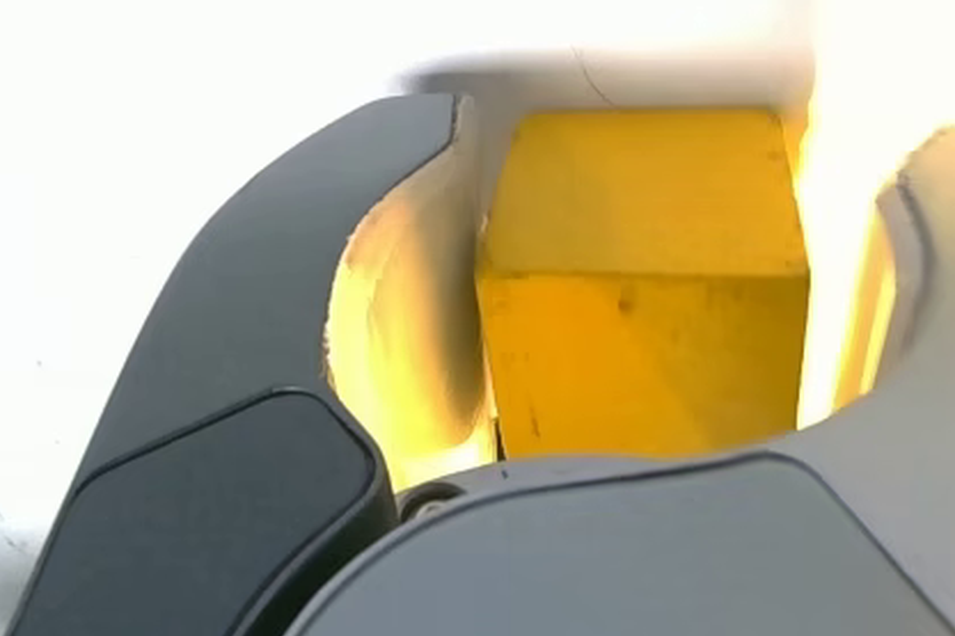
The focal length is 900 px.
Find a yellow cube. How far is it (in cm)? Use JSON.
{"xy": [644, 273], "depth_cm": 10.8}
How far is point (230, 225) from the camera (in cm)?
9.4
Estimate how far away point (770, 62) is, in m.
0.131
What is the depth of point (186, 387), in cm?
7.6
